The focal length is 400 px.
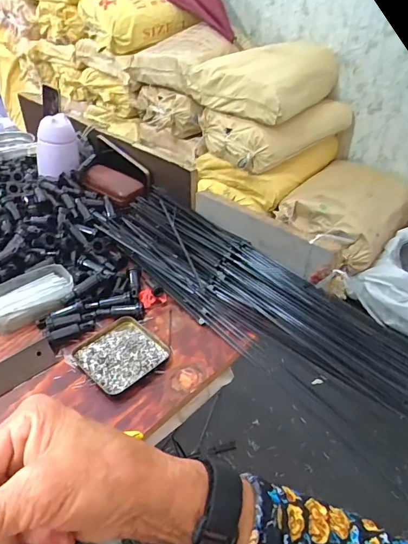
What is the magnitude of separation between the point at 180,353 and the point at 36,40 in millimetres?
2256

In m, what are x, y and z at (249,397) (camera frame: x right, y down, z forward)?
(0.143, 0.396, 1.274)

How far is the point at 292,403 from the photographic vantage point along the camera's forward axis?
3.957ft

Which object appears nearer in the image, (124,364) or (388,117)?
(124,364)

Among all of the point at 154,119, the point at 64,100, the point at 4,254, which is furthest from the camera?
the point at 64,100

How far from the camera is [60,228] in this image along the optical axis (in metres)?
0.678

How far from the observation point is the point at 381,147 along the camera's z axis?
5.030ft

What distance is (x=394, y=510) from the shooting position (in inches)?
41.29

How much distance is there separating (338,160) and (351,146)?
81 millimetres

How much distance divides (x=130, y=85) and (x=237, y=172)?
0.672m

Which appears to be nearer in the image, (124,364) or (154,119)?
(124,364)

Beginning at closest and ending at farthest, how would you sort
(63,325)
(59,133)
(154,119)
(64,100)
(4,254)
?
(63,325) → (4,254) → (59,133) → (154,119) → (64,100)

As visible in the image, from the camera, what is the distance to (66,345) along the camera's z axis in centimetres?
53.9

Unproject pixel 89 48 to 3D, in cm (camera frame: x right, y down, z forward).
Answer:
(-52.3, -102.1, 184.5)

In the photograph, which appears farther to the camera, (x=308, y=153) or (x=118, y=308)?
(x=308, y=153)

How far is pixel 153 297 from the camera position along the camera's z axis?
1.964 ft

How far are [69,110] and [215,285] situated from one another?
6.576ft

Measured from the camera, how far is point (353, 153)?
1.634 m

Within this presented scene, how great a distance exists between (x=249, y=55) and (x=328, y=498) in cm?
154.9

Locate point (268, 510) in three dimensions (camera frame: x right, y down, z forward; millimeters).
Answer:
(39, 145, 247)

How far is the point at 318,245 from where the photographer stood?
0.561 meters

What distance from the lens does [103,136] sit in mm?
809

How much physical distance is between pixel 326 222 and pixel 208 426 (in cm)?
77.7
